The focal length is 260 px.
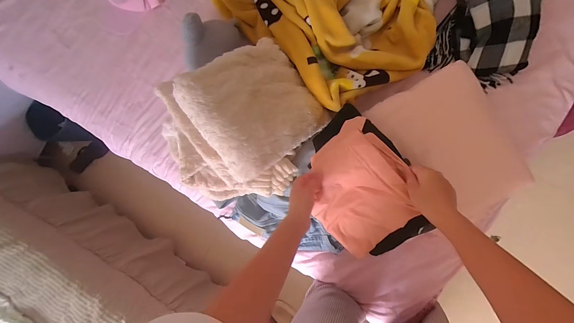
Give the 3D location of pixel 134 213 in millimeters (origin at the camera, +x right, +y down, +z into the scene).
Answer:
(-832, 285, 1405)

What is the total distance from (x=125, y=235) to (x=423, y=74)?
4.651ft

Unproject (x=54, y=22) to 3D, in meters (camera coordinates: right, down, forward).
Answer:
(-0.783, -0.467, 0.868)

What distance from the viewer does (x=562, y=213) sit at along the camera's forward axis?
122.3 cm

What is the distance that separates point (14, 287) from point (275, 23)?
1.341 meters

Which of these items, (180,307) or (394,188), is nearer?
(394,188)

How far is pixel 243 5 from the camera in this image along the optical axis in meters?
0.777

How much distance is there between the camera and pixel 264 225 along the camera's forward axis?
0.750 m

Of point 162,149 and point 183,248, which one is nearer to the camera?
point 162,149

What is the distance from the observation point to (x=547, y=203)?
125.2cm

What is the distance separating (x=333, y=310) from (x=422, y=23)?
2.375 feet

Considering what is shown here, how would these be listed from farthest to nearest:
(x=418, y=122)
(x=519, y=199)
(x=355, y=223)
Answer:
(x=519, y=199) → (x=418, y=122) → (x=355, y=223)

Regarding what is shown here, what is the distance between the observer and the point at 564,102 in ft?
2.213

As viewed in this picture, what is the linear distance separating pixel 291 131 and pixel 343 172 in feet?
0.572

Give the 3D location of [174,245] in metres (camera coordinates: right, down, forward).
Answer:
(-0.602, 0.449, 1.380)

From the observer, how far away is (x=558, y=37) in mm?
666

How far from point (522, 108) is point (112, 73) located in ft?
4.005

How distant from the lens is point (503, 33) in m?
0.627

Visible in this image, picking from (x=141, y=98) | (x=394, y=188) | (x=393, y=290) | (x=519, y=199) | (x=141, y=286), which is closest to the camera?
(x=394, y=188)

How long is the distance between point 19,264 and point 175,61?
0.964m

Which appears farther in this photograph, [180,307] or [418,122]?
[180,307]

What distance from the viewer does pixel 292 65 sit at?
26.55 inches

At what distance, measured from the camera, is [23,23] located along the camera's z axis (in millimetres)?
837
